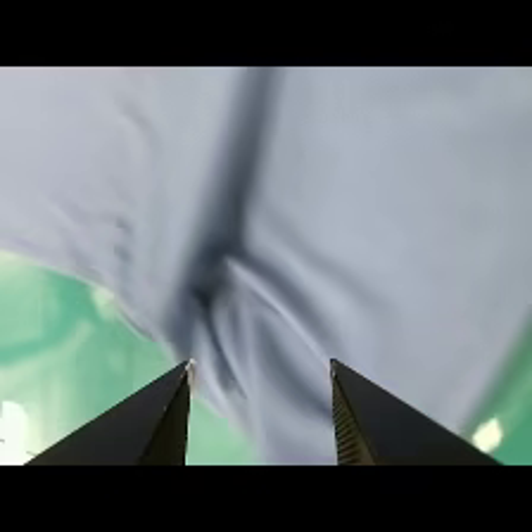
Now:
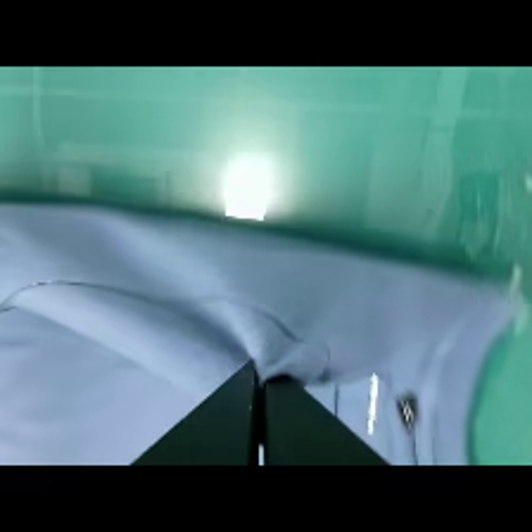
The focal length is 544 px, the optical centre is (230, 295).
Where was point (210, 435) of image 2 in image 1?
on the gripper
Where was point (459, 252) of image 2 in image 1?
out of view
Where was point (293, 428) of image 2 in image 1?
on the gripper
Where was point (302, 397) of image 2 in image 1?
on the gripper
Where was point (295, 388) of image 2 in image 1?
on the gripper
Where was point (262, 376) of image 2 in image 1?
on the gripper
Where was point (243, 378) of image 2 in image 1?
on the gripper
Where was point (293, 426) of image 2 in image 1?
on the gripper
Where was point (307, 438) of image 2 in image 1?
on the gripper
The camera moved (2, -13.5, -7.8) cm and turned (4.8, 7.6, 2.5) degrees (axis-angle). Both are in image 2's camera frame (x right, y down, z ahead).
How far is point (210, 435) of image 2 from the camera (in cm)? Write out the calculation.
In image 1: it moves with the camera, so can't triangulate
Depth by eye ≈ 11.5 cm
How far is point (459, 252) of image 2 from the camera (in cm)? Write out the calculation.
In image 1: out of view, so can't triangulate
Depth by eye ≈ 30.7 cm
